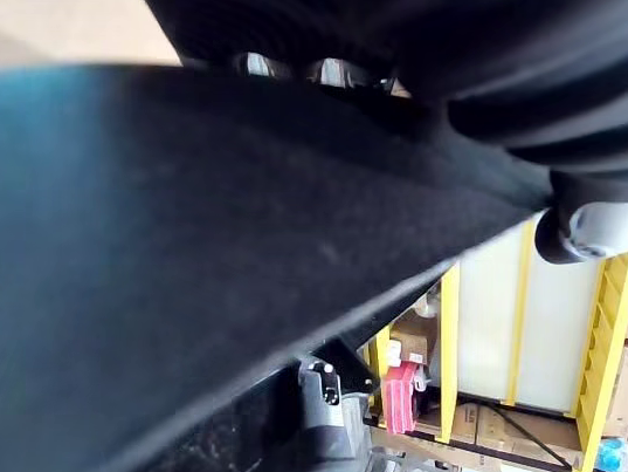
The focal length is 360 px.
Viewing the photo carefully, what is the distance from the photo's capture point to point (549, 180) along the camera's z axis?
0.256 ft

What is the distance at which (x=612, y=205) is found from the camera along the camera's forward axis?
0.230 ft

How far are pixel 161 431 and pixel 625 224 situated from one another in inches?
3.90

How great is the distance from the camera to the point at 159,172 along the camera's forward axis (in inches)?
2.61

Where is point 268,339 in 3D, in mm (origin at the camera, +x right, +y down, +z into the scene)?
(-10, 22, 76)

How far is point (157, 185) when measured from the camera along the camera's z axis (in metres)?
0.07

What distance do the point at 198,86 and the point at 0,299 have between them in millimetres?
49

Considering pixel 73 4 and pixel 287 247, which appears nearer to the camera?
pixel 287 247

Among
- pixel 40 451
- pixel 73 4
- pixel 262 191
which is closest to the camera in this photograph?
pixel 40 451

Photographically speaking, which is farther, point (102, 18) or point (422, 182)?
point (102, 18)

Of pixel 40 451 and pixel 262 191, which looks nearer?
pixel 40 451

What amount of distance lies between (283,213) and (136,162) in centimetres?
2.7

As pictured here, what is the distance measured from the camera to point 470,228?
0.234 ft

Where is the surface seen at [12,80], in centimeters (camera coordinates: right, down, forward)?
(-7.2, -3.7, 9.4)

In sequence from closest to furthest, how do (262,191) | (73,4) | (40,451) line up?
(40,451)
(262,191)
(73,4)

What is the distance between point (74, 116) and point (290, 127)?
38 mm

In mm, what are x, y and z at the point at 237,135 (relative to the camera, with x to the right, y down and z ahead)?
(-14, -19, 71)

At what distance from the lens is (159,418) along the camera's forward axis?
0.202 feet

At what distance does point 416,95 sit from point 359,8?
15 mm

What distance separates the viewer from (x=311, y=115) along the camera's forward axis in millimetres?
76

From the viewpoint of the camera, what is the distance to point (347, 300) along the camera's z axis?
59 millimetres

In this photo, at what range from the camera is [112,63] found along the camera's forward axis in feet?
0.25

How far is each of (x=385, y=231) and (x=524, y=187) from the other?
0.119ft
